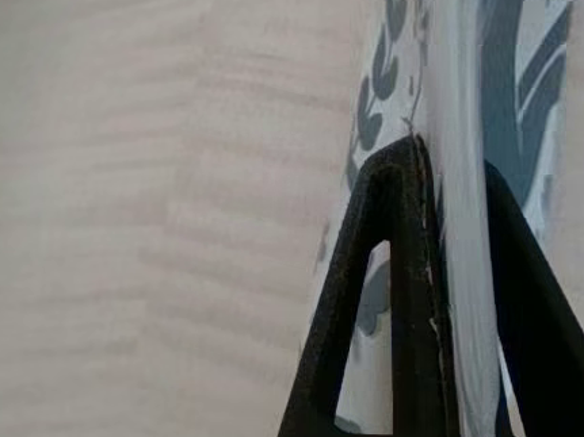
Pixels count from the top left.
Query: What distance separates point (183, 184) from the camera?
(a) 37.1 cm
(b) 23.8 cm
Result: b
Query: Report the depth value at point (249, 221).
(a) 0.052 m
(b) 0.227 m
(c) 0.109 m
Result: b
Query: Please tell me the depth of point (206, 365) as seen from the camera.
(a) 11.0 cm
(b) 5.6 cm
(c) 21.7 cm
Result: c
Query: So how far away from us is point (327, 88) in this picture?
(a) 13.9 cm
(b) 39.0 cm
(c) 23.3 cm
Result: c
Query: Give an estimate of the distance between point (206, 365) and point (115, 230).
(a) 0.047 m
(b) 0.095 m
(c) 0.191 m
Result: a
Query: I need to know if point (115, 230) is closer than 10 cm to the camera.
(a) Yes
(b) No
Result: b
